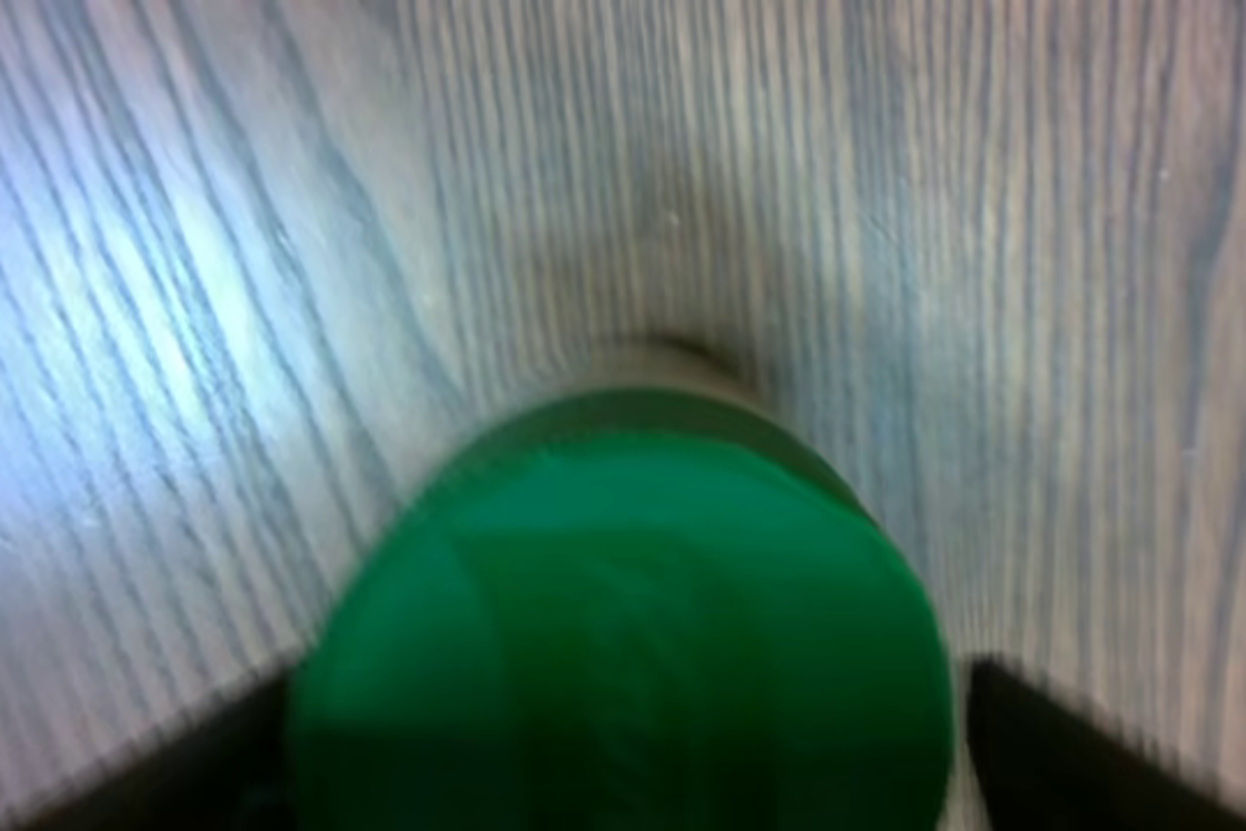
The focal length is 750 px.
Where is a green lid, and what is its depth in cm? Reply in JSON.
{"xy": [631, 645], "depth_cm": 6.9}
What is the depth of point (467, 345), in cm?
15.1
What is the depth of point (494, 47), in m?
0.14
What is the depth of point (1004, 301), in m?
0.15
